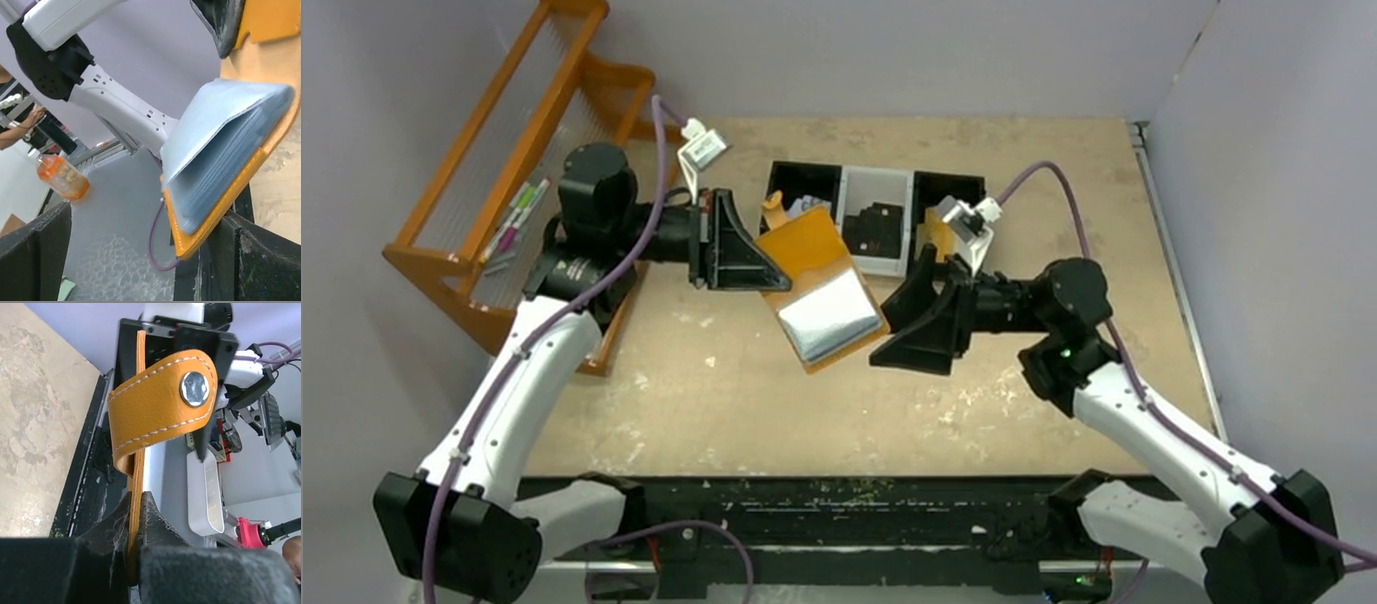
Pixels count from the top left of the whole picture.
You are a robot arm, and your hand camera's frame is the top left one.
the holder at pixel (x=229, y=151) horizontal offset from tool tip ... Right 4 centimetres.
